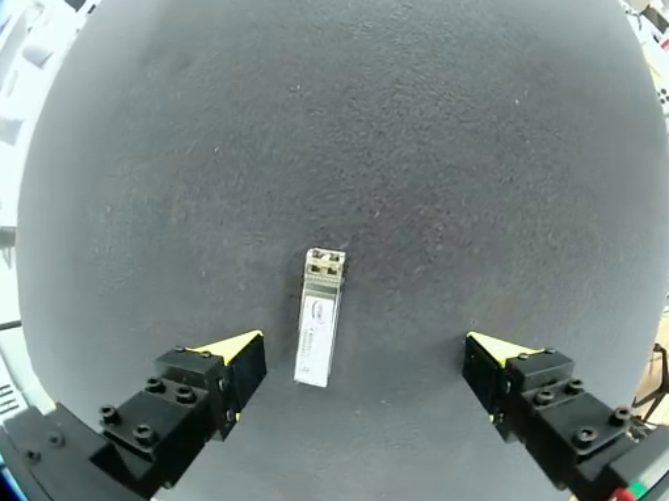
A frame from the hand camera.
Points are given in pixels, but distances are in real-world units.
The estimated distance from the point at (488, 287) to the point at (205, 43) is 20 centimeters.
Taking the point at (489, 70) as the reference, the point at (205, 43) is farther away by 2 centimeters.
Measured from the camera, the optical module near (314, 335) is 10 centimeters away.
The distance between the lens and the point at (563, 318) is 9 centimeters.
The range from the camera to the point at (594, 294) is 9 centimeters.
